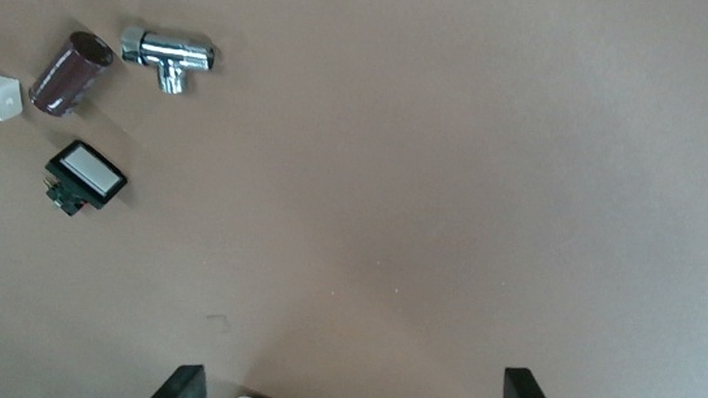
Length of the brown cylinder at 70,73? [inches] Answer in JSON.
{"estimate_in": 2.7}
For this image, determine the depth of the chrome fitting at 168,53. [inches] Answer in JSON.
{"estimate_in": 13.4}
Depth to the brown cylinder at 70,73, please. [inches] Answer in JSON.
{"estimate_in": 13.6}
